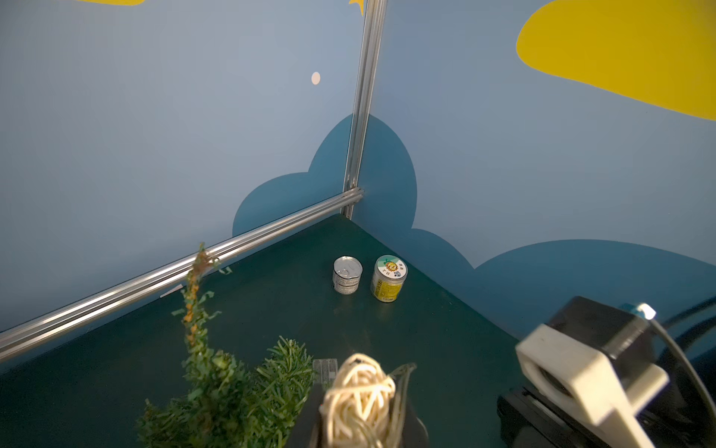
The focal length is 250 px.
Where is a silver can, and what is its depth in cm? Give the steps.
Pixel: (346, 266)
Endpoints: (333, 274), (360, 276)
Size in the image = √((360 - 333)² + (276 - 274)²) = 27 px
Physical size ≈ 6.8 cm
Distance = focal length · physical size / size in the image = 250 · 6.8 / 27 = 63.0 cm
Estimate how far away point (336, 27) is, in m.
0.551
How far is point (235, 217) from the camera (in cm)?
62.6
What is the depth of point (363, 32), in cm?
60.3
